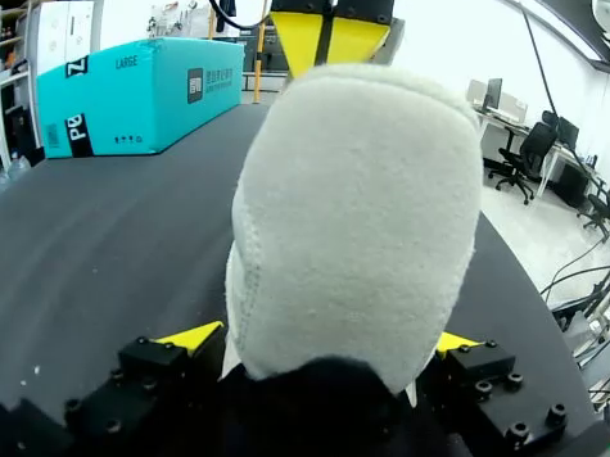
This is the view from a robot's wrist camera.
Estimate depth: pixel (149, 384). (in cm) It's 5.7 centimetres away.
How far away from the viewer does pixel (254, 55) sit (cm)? That's 222.4 centimetres.
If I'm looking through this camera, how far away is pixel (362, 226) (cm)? 4.8 centimetres from the camera.
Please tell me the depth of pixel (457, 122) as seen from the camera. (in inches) It's 1.7 inches away.
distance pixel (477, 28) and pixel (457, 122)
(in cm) 375.3 centimetres
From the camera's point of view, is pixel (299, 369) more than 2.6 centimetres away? yes
